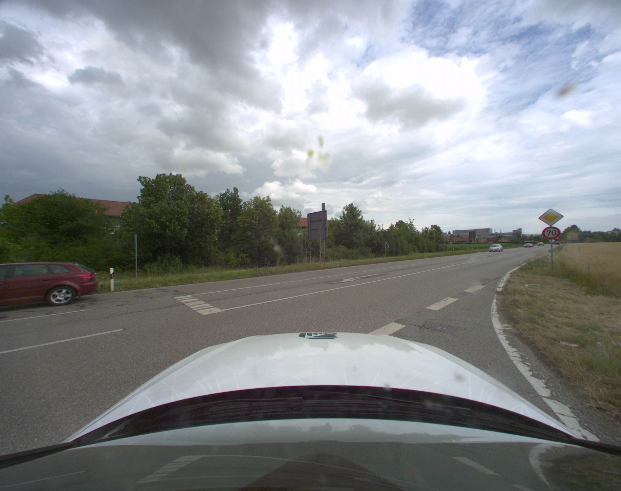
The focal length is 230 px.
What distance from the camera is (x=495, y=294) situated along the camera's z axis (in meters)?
6.88

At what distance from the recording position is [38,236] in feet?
62.3

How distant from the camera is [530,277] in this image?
975 cm

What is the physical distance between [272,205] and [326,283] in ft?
60.6

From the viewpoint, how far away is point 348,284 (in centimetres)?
982

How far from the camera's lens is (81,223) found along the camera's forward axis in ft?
63.6

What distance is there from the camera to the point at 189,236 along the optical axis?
64.1ft

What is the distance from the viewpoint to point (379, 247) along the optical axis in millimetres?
37072

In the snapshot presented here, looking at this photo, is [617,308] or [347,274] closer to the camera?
[617,308]

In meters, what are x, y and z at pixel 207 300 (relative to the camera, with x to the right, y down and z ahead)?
(-3.46, 1.78, 7.50)

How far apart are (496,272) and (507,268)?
10.7ft

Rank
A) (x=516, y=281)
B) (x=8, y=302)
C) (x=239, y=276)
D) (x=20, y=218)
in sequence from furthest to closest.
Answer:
(x=20, y=218), (x=239, y=276), (x=516, y=281), (x=8, y=302)

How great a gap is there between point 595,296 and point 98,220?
31.0 m

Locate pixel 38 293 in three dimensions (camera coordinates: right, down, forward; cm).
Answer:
(-846, 150, 712)

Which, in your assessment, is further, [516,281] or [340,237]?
[340,237]

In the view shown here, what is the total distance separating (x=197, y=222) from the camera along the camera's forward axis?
20022 mm

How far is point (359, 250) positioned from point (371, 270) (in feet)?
59.7

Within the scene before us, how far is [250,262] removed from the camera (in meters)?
22.9

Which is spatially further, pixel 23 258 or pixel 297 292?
pixel 23 258

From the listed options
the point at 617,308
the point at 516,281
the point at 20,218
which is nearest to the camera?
the point at 617,308

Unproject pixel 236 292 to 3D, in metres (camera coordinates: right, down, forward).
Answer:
(-3.01, 1.84, 8.96)

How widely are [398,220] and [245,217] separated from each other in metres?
42.9

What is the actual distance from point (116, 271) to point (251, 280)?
5648 millimetres
